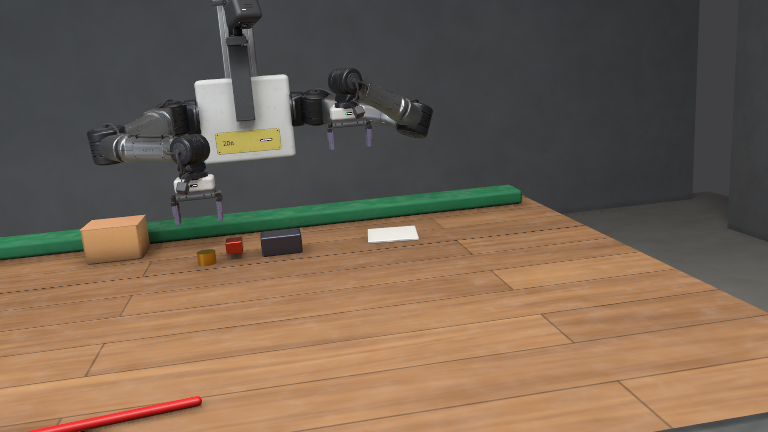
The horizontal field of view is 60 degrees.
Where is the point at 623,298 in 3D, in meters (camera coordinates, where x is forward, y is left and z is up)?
(1.201, -0.434, -0.150)

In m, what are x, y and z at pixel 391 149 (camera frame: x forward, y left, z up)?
(5.007, -0.057, 0.503)

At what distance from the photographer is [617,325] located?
108.7cm

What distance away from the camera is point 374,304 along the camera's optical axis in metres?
1.259

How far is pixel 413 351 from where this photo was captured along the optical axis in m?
1.044

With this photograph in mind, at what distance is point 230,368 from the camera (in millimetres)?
1030

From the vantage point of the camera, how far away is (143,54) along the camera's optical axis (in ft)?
14.948

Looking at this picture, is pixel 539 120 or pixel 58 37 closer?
pixel 58 37

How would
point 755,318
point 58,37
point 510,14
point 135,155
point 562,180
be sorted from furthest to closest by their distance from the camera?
point 562,180 > point 510,14 > point 58,37 > point 135,155 > point 755,318

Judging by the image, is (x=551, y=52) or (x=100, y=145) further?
(x=551, y=52)

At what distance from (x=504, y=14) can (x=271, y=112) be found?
3256mm

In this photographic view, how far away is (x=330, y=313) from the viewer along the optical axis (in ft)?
4.031

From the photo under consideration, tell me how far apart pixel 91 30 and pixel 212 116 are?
2871 millimetres

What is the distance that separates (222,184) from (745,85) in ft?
11.896

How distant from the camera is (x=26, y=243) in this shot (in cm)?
177.1

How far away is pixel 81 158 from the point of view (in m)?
4.627

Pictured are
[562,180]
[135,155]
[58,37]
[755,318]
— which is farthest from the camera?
[562,180]

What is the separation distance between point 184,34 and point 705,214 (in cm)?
404.8

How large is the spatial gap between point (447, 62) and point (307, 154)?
124.9cm

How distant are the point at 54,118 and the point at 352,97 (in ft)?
11.485

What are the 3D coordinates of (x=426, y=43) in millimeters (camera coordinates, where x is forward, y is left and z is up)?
(4885, -314, 1273)

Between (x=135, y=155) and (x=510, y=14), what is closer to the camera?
(x=135, y=155)

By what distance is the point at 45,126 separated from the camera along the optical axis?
14.901 ft
